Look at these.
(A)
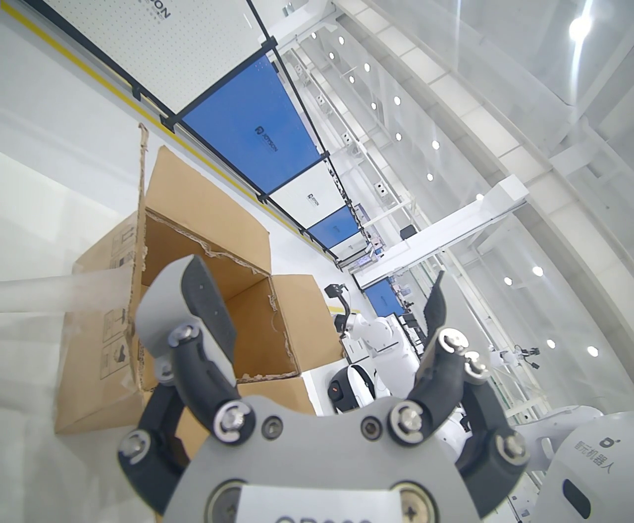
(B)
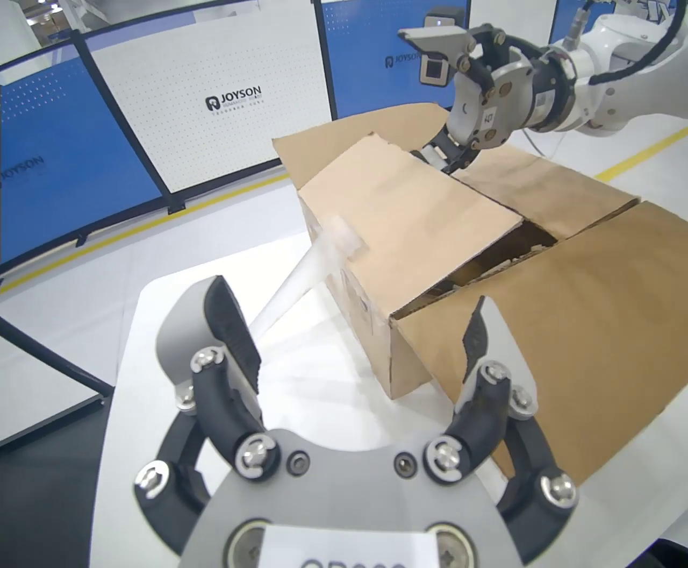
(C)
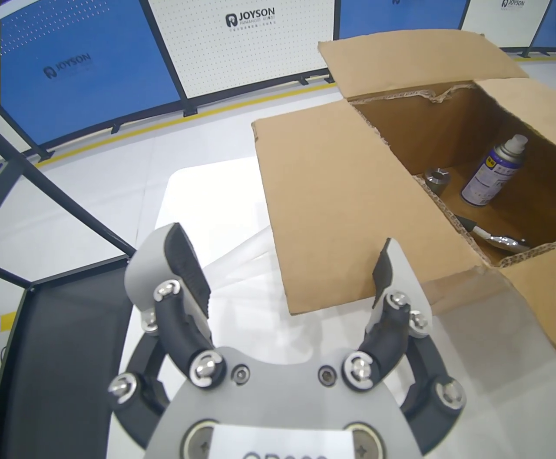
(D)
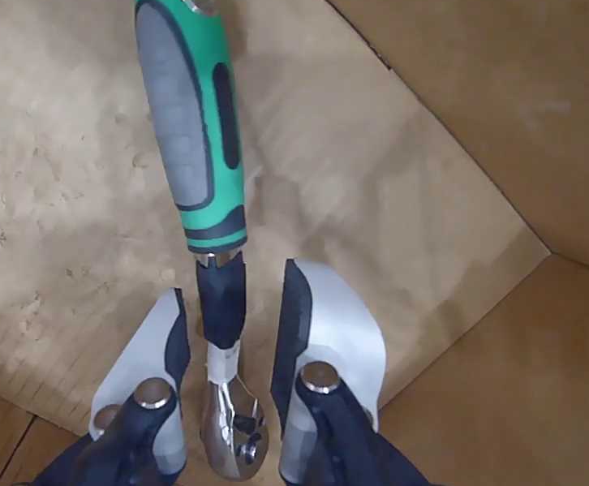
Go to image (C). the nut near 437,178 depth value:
0.3 meters
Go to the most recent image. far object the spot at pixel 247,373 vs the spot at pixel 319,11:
the spot at pixel 247,373
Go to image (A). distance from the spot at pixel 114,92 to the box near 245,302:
2.1 meters
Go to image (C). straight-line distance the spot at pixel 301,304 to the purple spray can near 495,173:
0.3 meters
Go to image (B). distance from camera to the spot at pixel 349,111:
2.2 meters
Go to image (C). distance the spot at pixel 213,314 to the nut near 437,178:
0.4 meters
